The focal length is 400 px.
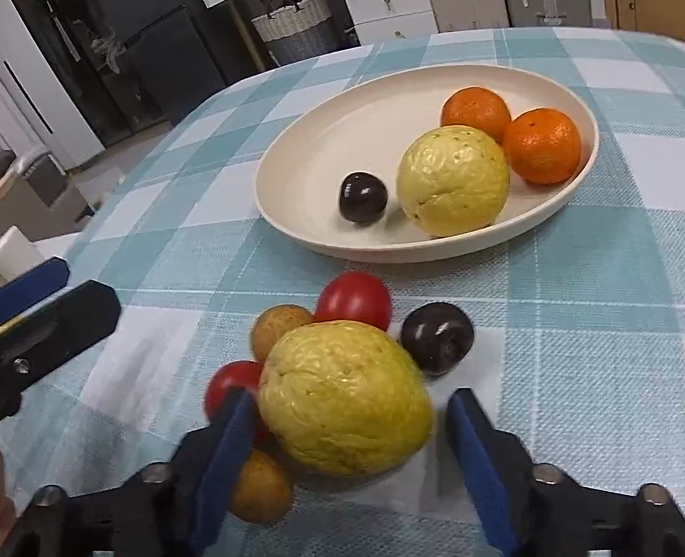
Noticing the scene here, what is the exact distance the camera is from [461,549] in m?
0.093

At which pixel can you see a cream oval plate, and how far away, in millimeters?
[325, 140], 267 millimeters

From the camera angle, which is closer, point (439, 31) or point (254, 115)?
point (254, 115)

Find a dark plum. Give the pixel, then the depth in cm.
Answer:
(363, 197), 18.6 cm

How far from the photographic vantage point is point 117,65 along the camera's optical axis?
1.878m

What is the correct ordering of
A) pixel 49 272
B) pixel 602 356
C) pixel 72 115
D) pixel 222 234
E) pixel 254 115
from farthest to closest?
pixel 72 115
pixel 254 115
pixel 222 234
pixel 49 272
pixel 602 356

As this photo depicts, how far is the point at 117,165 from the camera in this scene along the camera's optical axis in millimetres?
2274

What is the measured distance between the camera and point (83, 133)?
7.804ft

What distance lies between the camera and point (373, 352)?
0.102m

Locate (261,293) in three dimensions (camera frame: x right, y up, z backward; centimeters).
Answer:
(-4.1, -0.8, -19.7)

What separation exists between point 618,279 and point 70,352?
0.663ft

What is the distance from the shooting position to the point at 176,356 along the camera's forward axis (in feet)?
0.620

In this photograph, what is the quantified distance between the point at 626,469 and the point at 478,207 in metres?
0.109

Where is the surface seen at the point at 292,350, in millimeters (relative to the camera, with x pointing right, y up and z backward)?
(-13, -19, -104)

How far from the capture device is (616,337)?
0.389 ft

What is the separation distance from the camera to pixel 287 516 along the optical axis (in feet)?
0.387

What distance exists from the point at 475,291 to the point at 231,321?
0.387ft

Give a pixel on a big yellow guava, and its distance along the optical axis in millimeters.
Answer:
[344,399], 93 millimeters

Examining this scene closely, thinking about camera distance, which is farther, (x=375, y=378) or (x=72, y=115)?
(x=72, y=115)

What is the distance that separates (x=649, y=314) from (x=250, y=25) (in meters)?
2.122
